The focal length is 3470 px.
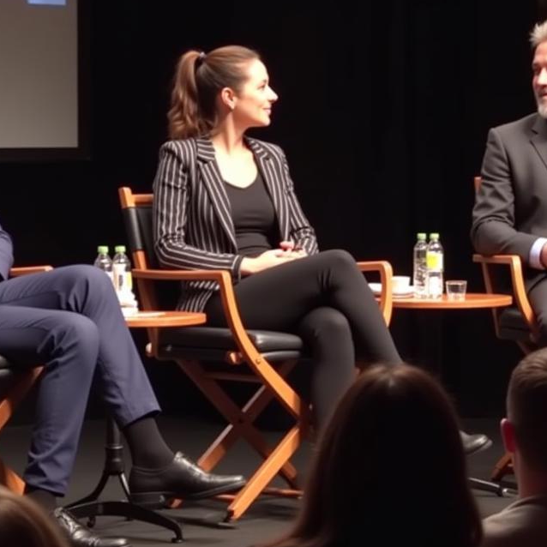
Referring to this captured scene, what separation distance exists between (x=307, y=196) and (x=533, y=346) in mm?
3260

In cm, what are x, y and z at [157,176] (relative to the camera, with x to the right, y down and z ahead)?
(-36, -30, 1069)

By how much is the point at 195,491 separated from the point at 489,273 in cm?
225

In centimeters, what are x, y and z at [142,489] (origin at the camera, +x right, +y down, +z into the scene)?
(-35, 58, 931)

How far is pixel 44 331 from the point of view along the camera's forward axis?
9.01 metres

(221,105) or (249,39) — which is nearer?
(221,105)

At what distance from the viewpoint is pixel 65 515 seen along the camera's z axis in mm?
8962

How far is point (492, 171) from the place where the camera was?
11.3 m

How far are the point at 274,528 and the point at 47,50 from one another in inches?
183

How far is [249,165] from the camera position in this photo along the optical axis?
36.4 ft

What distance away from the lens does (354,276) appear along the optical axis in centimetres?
1007

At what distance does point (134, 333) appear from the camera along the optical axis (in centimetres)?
1445

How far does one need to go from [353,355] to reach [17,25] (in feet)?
14.2

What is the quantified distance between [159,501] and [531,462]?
4.51 m

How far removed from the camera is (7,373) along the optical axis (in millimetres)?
9065

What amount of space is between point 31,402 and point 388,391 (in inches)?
389

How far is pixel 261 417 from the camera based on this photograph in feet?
46.8

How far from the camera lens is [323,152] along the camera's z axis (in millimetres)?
14000

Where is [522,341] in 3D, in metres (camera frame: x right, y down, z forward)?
(0.79, 0.22, 10.98)

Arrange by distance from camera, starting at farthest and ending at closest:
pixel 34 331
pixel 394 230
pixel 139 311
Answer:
1. pixel 394 230
2. pixel 139 311
3. pixel 34 331

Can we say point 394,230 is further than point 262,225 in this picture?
Yes

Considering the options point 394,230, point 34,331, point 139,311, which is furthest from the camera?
point 394,230

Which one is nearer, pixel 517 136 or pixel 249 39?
pixel 517 136
